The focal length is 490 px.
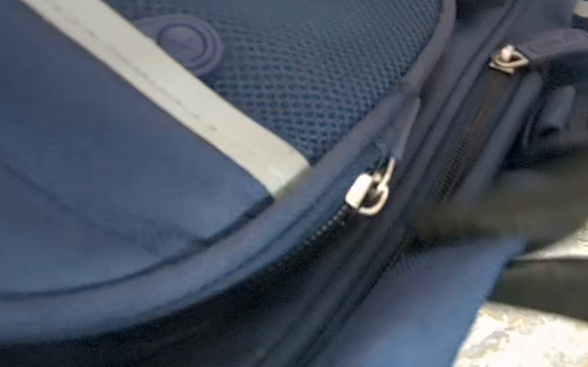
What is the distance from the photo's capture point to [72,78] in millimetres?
96

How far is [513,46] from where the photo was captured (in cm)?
13.6

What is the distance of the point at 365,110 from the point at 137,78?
0.044m

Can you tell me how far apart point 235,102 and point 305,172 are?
0.79 inches

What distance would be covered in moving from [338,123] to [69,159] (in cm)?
4.7

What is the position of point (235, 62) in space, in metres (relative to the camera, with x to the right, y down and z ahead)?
(-0.011, -0.024, 0.107)

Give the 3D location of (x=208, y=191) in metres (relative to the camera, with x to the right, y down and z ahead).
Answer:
(-0.013, 0.001, 0.087)

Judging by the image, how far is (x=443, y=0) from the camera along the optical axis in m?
0.127

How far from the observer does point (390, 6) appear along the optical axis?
12.3cm

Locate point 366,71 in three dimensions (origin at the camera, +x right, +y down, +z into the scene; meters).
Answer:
(0.017, -0.024, 0.111)

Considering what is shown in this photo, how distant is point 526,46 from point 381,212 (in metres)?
0.076

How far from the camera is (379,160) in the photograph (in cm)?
10.2

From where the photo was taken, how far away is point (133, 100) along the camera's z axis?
0.314 ft

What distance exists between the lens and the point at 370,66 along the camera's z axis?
0.112 meters

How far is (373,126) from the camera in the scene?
102 mm

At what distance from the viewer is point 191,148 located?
0.298 ft

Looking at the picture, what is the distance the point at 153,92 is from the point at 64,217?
0.026 m
